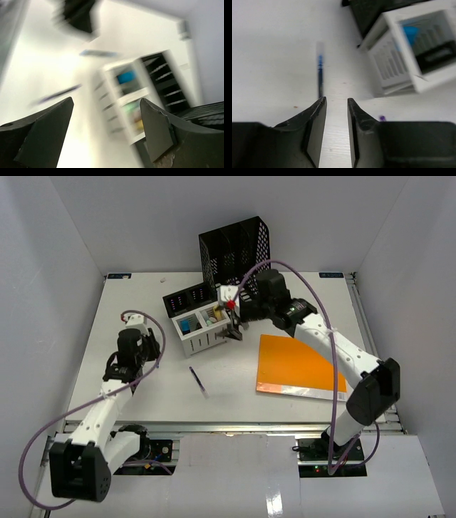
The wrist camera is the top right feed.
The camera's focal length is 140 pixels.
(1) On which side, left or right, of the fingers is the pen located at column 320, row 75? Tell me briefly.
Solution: Left for the pen located at column 320, row 75.
